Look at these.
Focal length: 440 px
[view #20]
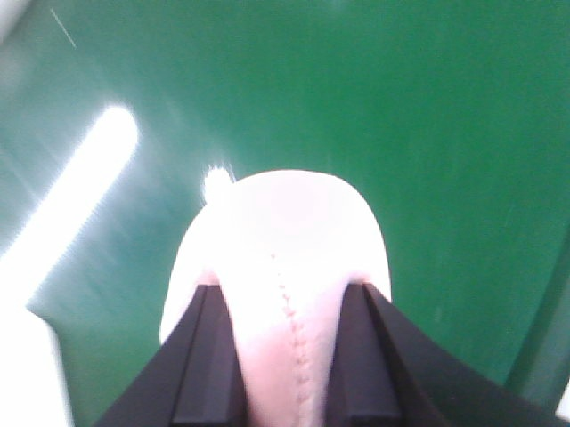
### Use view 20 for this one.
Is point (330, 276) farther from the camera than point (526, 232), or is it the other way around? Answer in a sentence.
Point (526, 232) is farther.

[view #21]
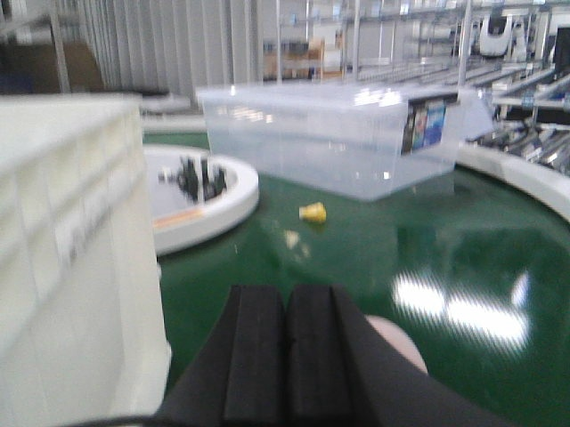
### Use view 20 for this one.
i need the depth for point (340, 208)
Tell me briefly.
About 11cm.

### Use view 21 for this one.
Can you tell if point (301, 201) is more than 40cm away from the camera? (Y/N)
Y.

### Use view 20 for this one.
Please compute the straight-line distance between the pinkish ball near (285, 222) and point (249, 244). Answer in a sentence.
That's roughly 1cm.

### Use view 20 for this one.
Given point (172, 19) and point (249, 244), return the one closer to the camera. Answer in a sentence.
Point (249, 244) is closer to the camera.

